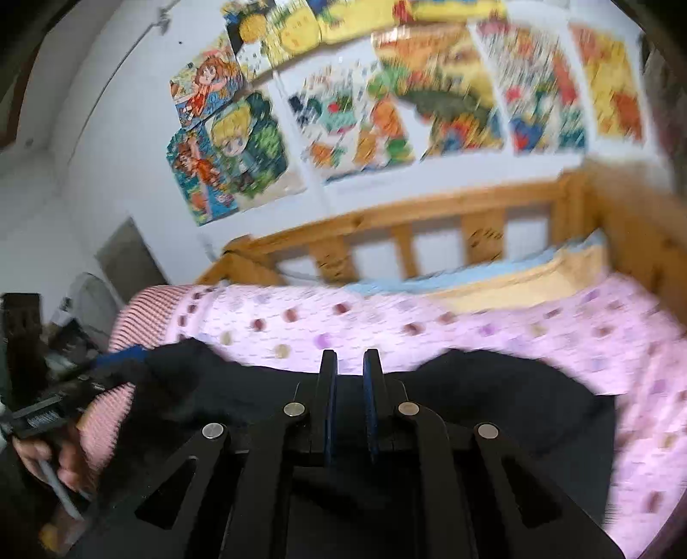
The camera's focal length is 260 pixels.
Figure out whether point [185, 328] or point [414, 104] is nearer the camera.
point [185, 328]
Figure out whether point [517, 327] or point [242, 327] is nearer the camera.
point [517, 327]
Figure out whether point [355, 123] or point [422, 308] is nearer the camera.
point [422, 308]
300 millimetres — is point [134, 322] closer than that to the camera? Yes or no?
no
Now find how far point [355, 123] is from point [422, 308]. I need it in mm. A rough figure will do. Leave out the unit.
532
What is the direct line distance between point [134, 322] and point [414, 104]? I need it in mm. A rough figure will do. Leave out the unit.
776
